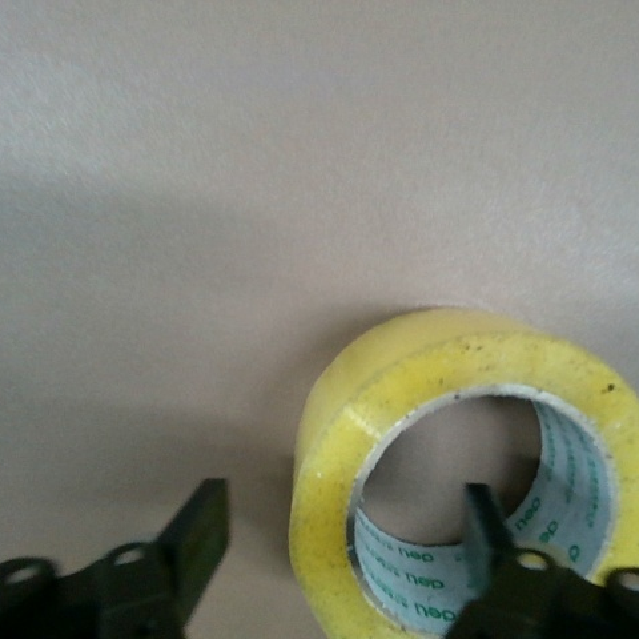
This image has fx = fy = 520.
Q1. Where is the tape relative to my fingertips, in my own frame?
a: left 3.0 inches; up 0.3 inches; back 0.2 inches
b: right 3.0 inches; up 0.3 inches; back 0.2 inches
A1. b: right 3.0 inches; up 0.3 inches; back 0.2 inches

